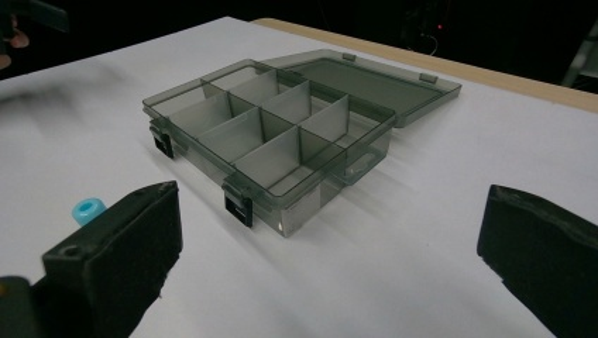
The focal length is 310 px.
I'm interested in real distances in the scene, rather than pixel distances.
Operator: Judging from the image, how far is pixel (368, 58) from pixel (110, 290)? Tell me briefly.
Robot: 44.9 centimeters
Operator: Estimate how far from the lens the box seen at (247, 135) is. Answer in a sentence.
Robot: I'd say 27.3 centimeters.
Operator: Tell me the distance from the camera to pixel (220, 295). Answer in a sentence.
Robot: Pixel (220, 295) sits about 18.1 centimeters away.
